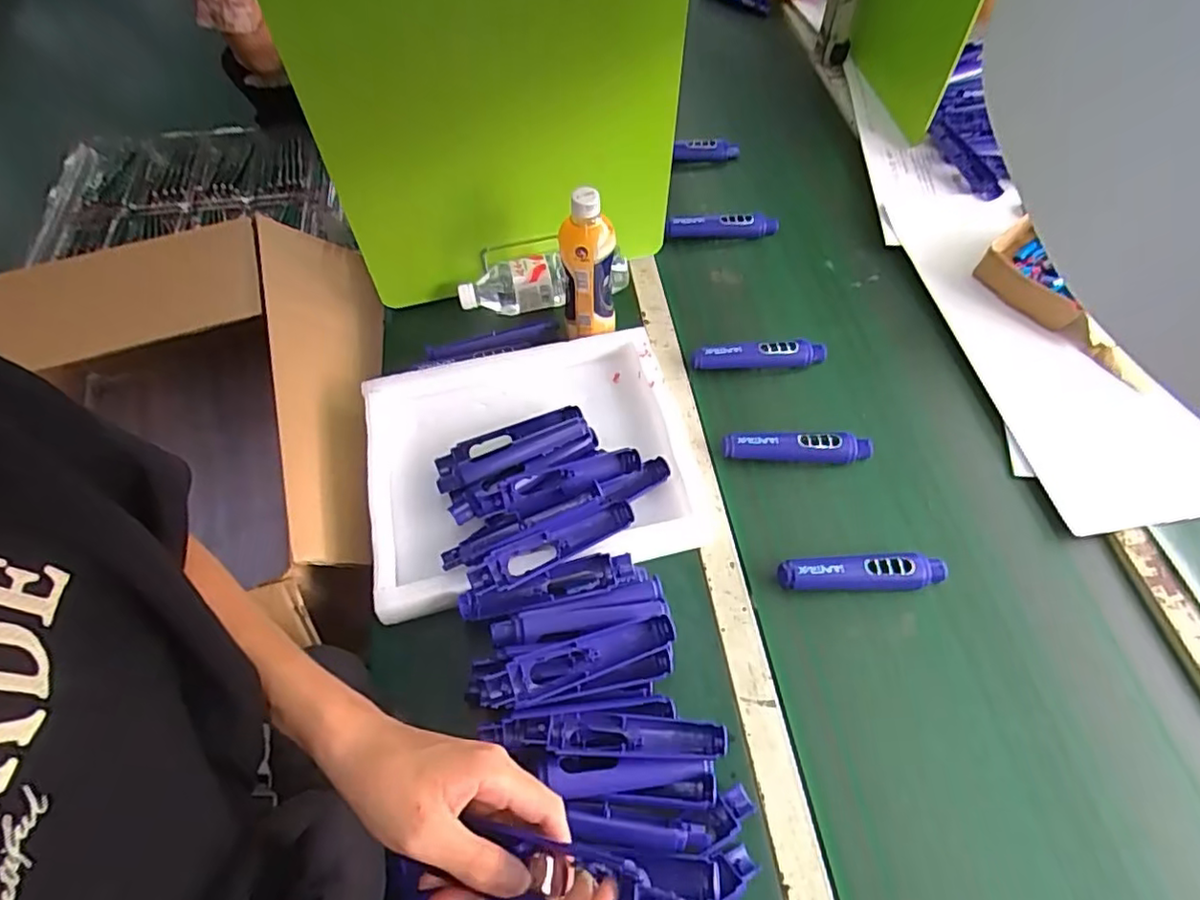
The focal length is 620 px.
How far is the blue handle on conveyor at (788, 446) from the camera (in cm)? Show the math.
Endpoints: (721, 448), (873, 448)
Actual size ~ 17.7 cm
Size in pixels = 873 - 721 = 152 px
Depth = focal length * actual size / size in pixels = 620 * 17.7 / 152 = 72.2 cm
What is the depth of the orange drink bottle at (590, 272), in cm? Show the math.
Endpoints: (583, 185), (597, 335)
Actual size ~ 17.5 cm
Size in pixels = sqrt((597 - 583)**2 + (335 - 185)**2) = 151 px
Depth = focal length * actual size / size in pixels = 620 * 17.5 / 151 = 71.9 cm
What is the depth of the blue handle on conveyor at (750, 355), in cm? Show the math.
Endpoints: (690, 358), (827, 352)
Actual size ~ 17.5 cm
Size in pixels = sqrt((827 - 690)**2 + (358 - 352)**2) = 137 px
Depth = focal length * actual size / size in pixels = 620 * 17.5 / 137 = 79.2 cm
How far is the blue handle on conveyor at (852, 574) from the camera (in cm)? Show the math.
Endpoints: (776, 572), (947, 572)
Actual size ~ 17.9 cm
Size in pixels = 947 - 776 = 171 px
Depth = focal length * actual size / size in pixels = 620 * 17.9 / 171 = 64.9 cm
